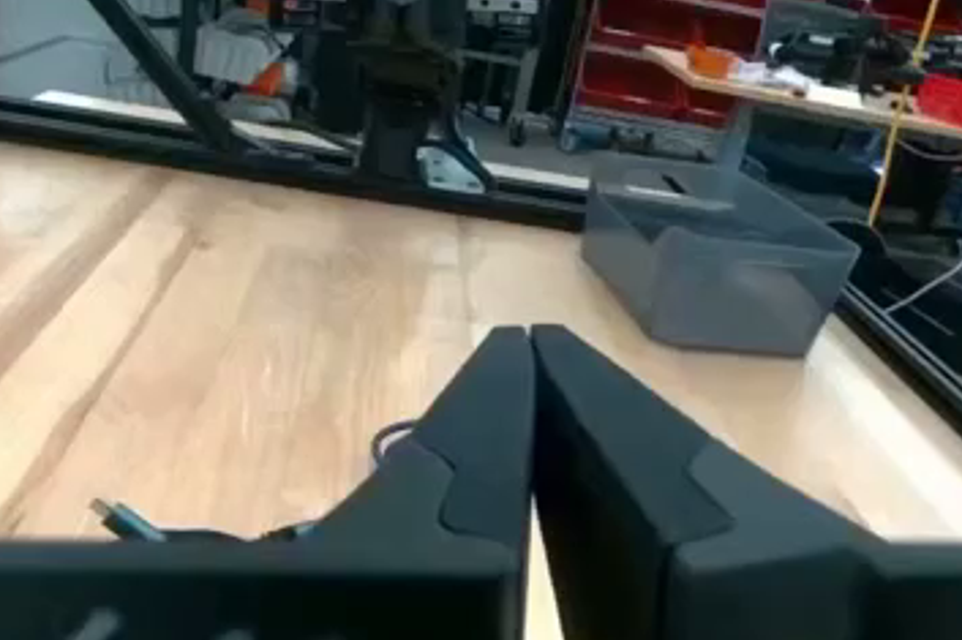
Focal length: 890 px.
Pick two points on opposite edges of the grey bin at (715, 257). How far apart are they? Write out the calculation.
True size: about 18.7 cm
Edge pixels: (585, 242), (847, 276)
Size in the image = sqrt((847 - 585)^2 + (276 - 242)^2) = 264 px
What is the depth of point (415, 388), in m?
0.466
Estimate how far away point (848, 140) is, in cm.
326.7
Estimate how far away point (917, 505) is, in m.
0.444
